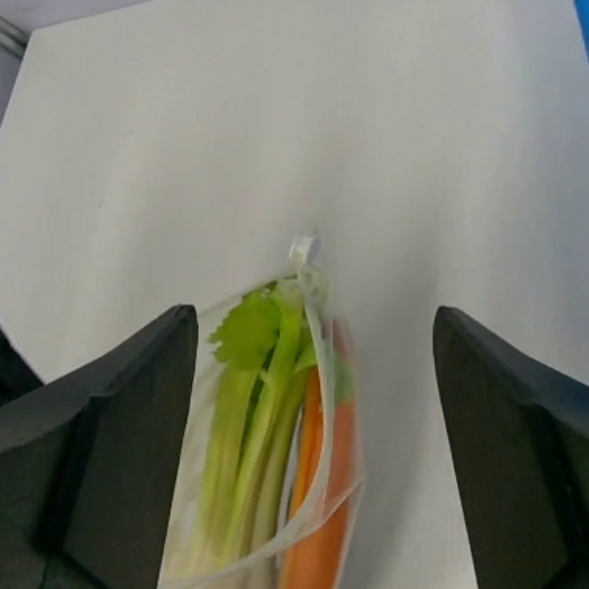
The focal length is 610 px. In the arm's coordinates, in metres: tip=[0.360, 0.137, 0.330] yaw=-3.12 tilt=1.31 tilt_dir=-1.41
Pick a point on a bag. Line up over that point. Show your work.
Bag: at (271, 467)
Going straight down, the gripper lands at: (543, 431)
Offset right in the image: about -0.112 m
Offset up in the image: about -0.026 m
Image right, in the arm's axes = (cos(yaw), sin(yaw)) = (cos(-3.12), sin(-3.12)) = (-1.000, -0.022)
Image up, in the arm's axes = (-sin(yaw), cos(yaw)) = (0.022, -1.000)
Move = offset right * image right + offset up * image up = -0.112 * (-1.000, -0.022) + (-0.026) * (0.022, -1.000) = (0.111, 0.028) m
New position = tip + move = (0.360, 0.137) + (0.111, 0.028) = (0.471, 0.165) m
Distance to move = sqrt(0.111^2 + 0.028^2) = 0.114 m
Lined up before the move (within 0.02 m)? 0.114 >= 0.02, so no
